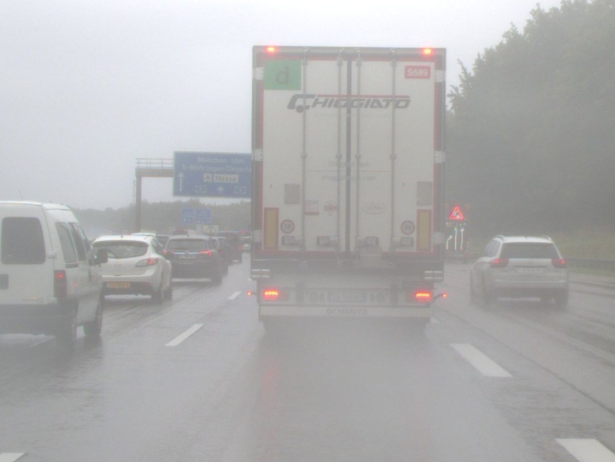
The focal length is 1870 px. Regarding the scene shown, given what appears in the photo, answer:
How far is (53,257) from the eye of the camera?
2316 cm

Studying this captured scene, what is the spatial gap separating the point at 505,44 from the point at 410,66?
4.25 ft

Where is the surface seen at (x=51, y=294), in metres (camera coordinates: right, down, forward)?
(-3.14, 0.77, 23.14)

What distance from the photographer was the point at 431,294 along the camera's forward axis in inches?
982

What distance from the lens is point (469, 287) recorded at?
979 inches

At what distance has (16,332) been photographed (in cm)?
2363

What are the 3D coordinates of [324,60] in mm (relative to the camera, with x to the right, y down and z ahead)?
(224, -2257, 24959)

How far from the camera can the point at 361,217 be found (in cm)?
2491

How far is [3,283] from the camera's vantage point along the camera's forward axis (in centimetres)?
2295

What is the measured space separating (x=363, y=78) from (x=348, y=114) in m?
0.51

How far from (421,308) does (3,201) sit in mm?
5691

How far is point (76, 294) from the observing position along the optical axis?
23.0m

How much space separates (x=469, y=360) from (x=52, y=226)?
579 cm

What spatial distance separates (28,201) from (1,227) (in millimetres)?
437

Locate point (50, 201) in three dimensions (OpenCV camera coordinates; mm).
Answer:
(-3152, -358, 23132)

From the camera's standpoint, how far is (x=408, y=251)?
24.8 meters

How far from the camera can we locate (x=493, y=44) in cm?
2471
